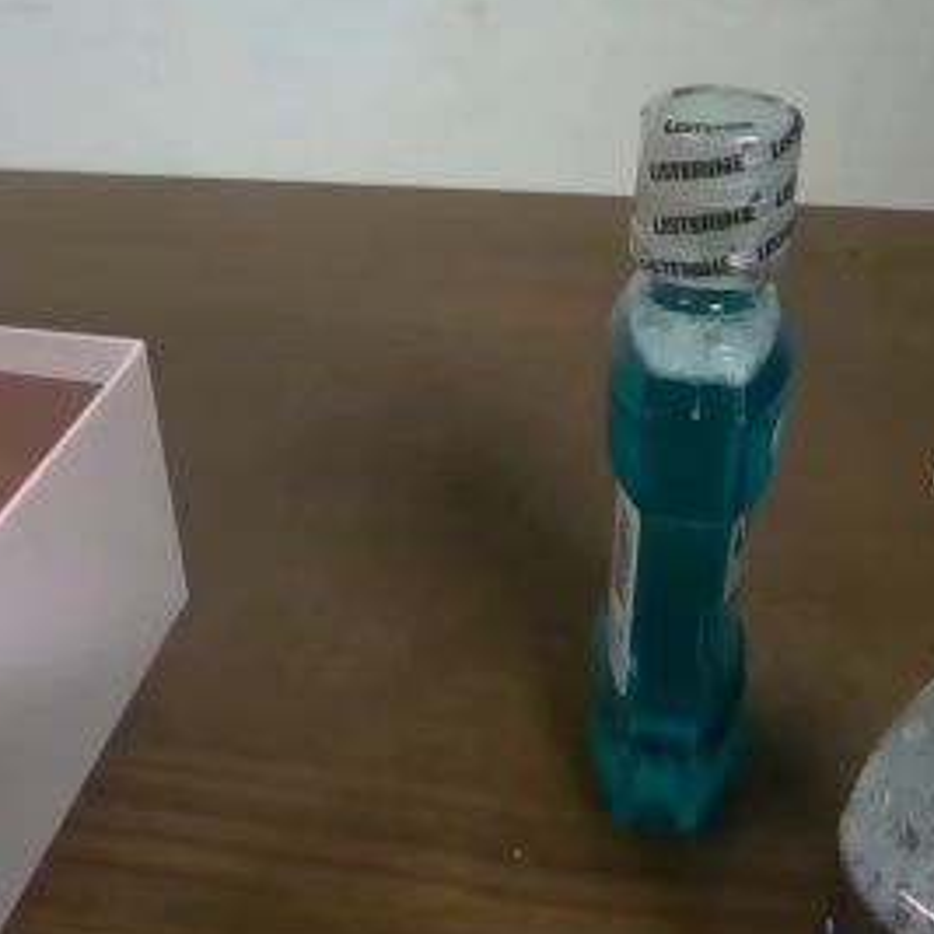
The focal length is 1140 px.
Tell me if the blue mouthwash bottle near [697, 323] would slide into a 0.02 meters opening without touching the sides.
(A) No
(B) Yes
A
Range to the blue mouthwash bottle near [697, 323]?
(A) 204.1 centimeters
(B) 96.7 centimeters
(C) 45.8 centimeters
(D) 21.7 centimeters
D
